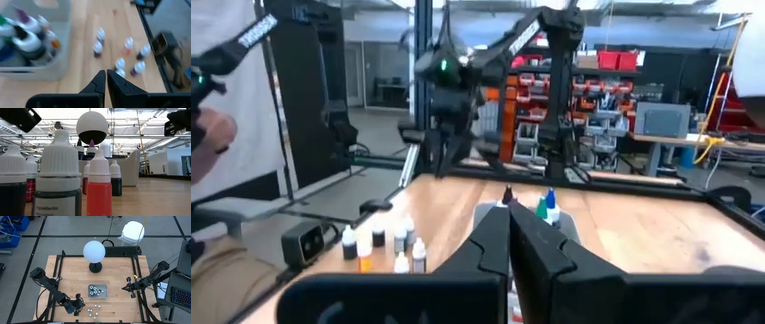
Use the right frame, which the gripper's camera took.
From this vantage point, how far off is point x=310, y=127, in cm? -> 263.9
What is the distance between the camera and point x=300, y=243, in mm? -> 375
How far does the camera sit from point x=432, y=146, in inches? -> 19.3
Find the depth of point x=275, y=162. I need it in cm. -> 231.5
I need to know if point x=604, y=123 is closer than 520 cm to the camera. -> yes
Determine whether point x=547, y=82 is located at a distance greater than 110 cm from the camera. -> yes
